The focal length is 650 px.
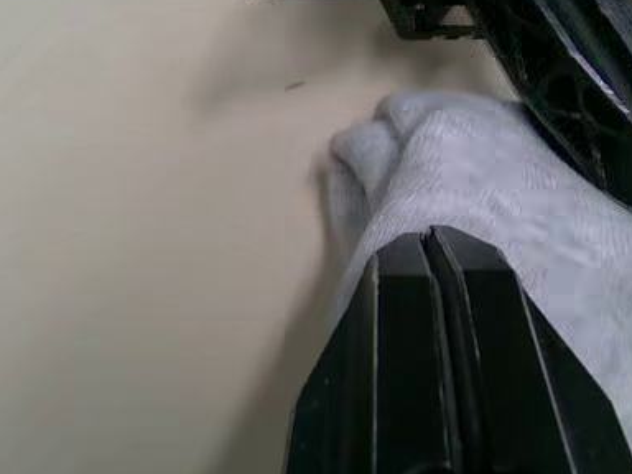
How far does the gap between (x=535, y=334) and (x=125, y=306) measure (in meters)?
0.075

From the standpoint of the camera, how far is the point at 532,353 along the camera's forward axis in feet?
0.216

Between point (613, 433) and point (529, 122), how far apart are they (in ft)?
0.299

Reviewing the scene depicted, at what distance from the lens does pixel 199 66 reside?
160mm

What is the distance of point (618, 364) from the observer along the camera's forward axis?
3.73 inches

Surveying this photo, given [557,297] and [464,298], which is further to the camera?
[557,297]

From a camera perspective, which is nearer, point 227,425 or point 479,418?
point 479,418

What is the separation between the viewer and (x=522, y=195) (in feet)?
0.398

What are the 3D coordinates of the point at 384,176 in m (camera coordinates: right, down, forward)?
(0.014, -0.012, 0.129)

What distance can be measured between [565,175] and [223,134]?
0.245 feet

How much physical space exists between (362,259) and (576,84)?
0.058 m

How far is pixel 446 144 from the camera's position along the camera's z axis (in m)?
0.126

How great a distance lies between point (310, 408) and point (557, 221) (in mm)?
71

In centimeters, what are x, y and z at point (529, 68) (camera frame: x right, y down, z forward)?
(4.6, -3.6, 13.3)

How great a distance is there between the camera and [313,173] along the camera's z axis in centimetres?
14.0

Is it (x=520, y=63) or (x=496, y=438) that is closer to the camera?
(x=496, y=438)

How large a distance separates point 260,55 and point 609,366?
113 millimetres

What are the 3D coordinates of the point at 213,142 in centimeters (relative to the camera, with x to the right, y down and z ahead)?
(-2.2, -2.1, 14.5)

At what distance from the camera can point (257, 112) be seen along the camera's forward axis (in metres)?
0.152

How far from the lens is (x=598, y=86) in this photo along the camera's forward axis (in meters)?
0.119

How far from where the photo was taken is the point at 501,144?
0.425 feet
